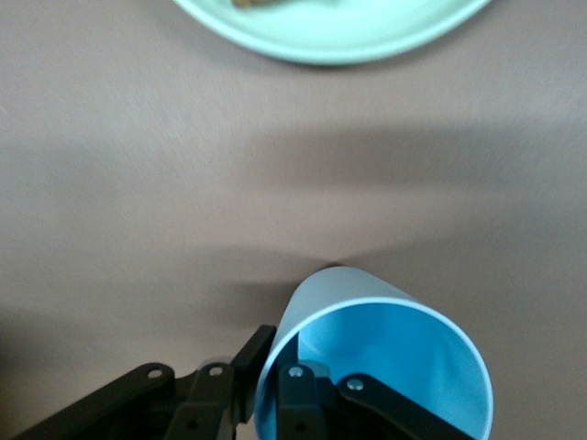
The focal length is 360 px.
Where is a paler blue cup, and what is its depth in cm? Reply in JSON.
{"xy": [355, 324], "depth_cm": 20.4}
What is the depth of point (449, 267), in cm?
19.9
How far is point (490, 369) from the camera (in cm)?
21.3
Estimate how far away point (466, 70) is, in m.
0.17
